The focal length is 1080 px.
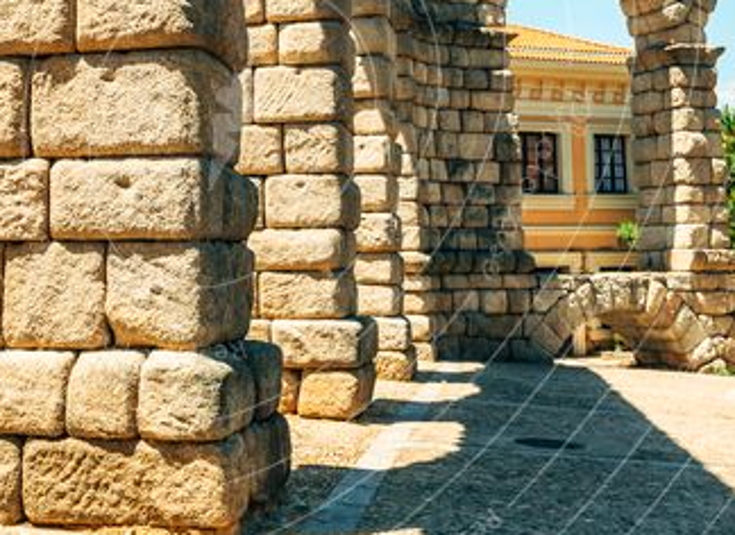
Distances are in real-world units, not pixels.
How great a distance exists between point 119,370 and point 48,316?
1.44 ft

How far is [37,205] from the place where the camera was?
481cm

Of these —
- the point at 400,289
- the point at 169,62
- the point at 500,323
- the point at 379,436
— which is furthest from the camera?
the point at 500,323

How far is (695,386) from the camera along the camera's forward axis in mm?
14180

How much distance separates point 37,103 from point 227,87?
92cm

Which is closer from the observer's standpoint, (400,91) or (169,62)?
(169,62)

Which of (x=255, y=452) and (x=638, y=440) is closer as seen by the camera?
(x=255, y=452)

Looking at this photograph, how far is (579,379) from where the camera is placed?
540 inches

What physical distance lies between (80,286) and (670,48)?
15202 millimetres

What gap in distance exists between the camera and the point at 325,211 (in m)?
8.55

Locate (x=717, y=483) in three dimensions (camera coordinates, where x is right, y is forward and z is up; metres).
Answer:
(2.10, 7.04, -1.30)

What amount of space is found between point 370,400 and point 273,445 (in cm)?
399

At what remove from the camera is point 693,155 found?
18.0 meters

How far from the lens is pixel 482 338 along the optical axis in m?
16.1

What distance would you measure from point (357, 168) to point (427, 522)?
6955mm

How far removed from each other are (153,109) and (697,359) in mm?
14431

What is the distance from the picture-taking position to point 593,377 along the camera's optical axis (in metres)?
14.2

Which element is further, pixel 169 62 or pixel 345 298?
pixel 345 298

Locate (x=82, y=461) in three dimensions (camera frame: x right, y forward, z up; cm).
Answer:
(-127, 477, -86)

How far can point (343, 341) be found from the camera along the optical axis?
8689 millimetres

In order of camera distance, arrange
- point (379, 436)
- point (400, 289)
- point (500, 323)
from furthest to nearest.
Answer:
point (500, 323) > point (400, 289) > point (379, 436)

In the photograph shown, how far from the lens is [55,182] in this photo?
480cm

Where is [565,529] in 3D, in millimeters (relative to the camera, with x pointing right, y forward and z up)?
(945, 5563, -1266)
